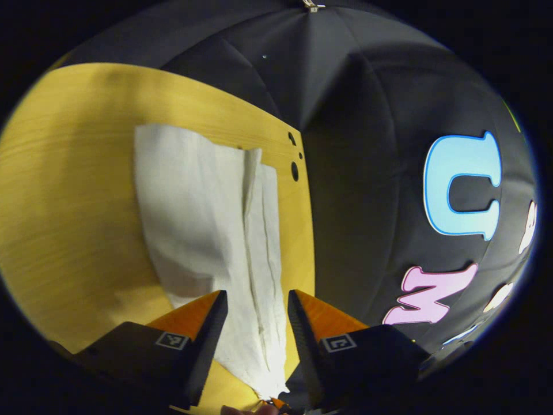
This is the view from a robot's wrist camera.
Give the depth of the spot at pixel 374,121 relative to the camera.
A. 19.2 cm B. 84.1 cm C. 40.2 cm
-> C. 40.2 cm
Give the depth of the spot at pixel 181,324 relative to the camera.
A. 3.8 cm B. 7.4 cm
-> B. 7.4 cm
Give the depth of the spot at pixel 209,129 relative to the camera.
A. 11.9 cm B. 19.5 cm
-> B. 19.5 cm
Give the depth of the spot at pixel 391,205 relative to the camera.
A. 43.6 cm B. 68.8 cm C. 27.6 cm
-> A. 43.6 cm
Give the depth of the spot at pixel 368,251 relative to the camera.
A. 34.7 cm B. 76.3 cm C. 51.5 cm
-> C. 51.5 cm
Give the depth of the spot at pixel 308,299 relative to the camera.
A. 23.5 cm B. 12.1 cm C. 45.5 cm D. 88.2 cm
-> B. 12.1 cm
